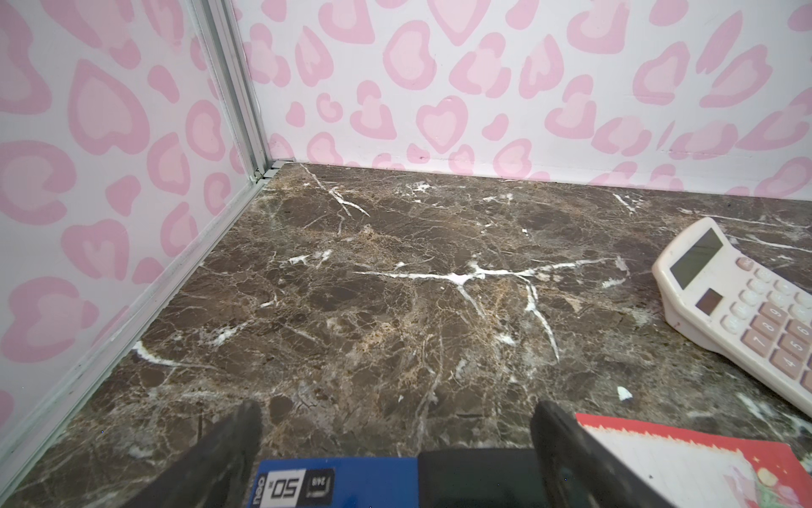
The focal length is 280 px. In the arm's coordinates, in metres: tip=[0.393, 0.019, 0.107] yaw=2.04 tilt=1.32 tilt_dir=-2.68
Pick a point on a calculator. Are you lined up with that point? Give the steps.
Calculator: at (728, 327)
Where the gripper would land if lowered straight down: (390, 468)
Gap right in the image ≈ 0.251 m
Gap up in the image ≈ 0.084 m
Image right, in the arm's axes = (cos(yaw), sin(yaw)) = (cos(2.04), sin(2.04)) = (-0.452, 0.892)
Image up, in the arm's axes = (-sin(yaw), cos(yaw)) = (-0.892, -0.452)
Move = gap right * image right + gap up * image up = 0.251 * (-0.452, 0.892) + 0.084 * (-0.892, -0.452) = (-0.188, 0.186) m
Target = tip + move = (0.393, 0.019) + (-0.188, 0.186) = (0.205, 0.205) m
Distance to move = sqrt((-0.188)^2 + 0.186^2) = 0.264 m
Lined up (within 0.02 m)? 0.264 >= 0.02, so no
